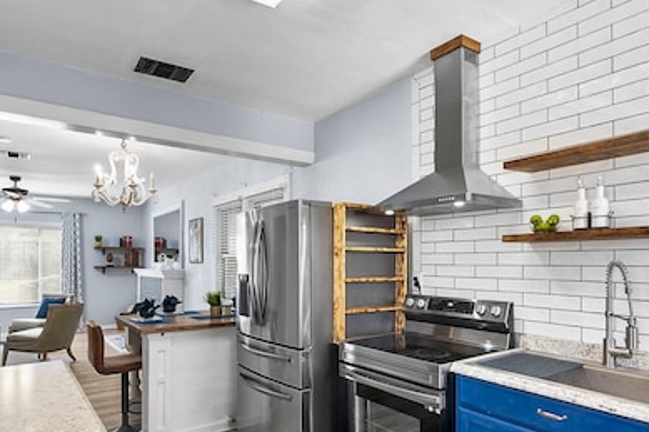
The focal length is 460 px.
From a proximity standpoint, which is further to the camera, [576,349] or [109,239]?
[109,239]

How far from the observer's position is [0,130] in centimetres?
457

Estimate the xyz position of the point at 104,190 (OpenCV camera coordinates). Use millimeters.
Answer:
(-2146, -228, 4450)

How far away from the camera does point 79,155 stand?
18.4 ft

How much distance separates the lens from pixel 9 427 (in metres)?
1.31

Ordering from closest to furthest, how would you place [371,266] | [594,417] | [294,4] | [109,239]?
[594,417] → [294,4] → [371,266] → [109,239]

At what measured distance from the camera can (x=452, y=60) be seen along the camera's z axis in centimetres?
279

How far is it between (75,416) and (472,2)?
253cm

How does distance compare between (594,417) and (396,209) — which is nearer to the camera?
(594,417)

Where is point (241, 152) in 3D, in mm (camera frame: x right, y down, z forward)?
(-688, -507, 3794)

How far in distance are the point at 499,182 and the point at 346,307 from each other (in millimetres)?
1221

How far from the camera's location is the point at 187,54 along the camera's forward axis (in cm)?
293

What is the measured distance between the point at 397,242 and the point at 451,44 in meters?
1.31

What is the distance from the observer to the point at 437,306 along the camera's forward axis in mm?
2884

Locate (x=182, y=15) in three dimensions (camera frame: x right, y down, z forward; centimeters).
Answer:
(-75, -105, 251)

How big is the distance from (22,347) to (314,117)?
15.7ft

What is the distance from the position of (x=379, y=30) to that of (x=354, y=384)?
204 cm

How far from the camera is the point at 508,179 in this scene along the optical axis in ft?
8.84

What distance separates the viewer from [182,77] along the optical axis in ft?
10.6

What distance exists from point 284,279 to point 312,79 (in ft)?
4.74

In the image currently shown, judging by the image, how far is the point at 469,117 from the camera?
276cm

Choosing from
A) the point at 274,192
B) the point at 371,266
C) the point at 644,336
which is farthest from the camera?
the point at 274,192

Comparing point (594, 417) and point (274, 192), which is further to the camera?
point (274, 192)
